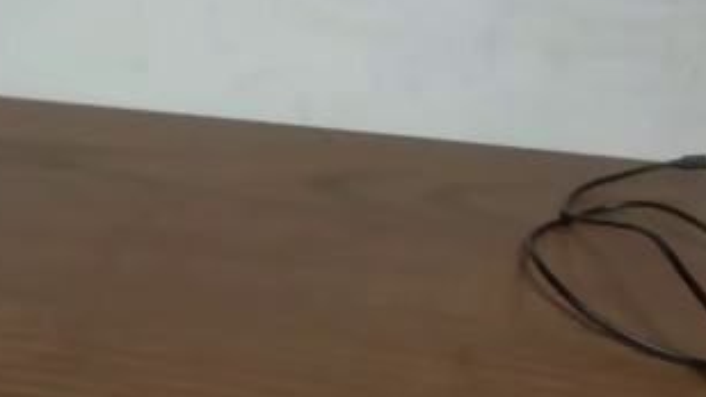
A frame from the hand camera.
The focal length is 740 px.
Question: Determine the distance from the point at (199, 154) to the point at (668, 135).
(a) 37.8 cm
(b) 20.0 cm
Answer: (a) 37.8 cm

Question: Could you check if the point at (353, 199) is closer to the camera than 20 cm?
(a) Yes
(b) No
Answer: (b) No

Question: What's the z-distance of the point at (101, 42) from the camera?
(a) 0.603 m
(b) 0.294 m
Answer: (a) 0.603 m

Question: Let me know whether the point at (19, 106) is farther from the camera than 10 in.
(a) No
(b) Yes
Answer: (b) Yes

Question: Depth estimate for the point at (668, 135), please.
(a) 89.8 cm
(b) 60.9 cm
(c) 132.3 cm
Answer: (b) 60.9 cm

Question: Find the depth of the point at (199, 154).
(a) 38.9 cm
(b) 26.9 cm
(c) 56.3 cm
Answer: (c) 56.3 cm

